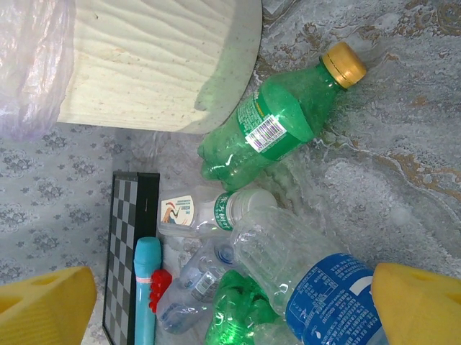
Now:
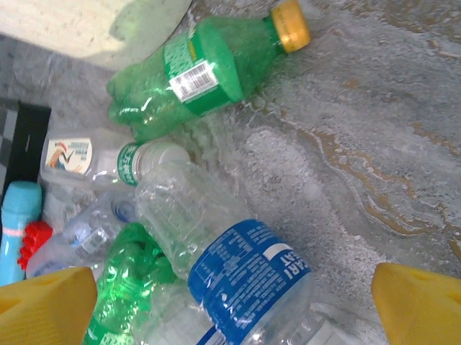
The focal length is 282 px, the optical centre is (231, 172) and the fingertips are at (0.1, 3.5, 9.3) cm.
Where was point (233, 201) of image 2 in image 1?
[317, 237]
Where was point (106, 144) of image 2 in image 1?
[203, 197]
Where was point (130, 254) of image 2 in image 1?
[231, 299]
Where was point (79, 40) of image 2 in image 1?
[174, 119]
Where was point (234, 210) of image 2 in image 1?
[317, 247]
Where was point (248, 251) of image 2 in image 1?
[333, 288]
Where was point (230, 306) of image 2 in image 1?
[326, 343]
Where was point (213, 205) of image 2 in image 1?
[296, 246]
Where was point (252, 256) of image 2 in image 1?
[338, 293]
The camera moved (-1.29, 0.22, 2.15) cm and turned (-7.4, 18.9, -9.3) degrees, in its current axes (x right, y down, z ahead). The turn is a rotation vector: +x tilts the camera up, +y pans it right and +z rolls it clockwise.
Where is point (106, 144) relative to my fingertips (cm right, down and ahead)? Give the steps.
In image 1: (203, 197)
Lens distortion: small
With the camera's turn undone = (203, 197) rotated by (7.4, -18.9, 9.3) degrees = (101, 148)
Shift in x = 101 - 106 = -5 px, too small to triangulate
Depth ≈ 24.1 cm
Right of the camera ≈ -10.8 cm
Down from the camera ≈ -2.5 cm
From the fingertips = (right, down, depth) - fingertips = (-10.8, -2.5, 24.1) - (0.1, 3.5, 9.3) = (-10.9, -6.0, 14.8) cm
Would closing now pinch that exact spot? no
